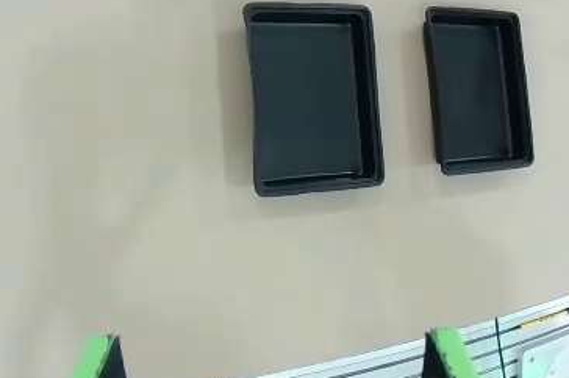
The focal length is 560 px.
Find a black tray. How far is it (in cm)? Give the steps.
Position in the image: (316, 128)
Edges: (254, 100), (375, 93)
Span in the image = sqrt((375 - 254)^2 + (100 - 93)^2) = 121 px
Actual span: about 12.7 cm
Distance = focal length * actual span / span in the image = 560 * 12.7 / 121 = 58.8 cm
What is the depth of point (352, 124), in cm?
59.9
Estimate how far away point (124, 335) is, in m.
0.532
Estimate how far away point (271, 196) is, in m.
0.544
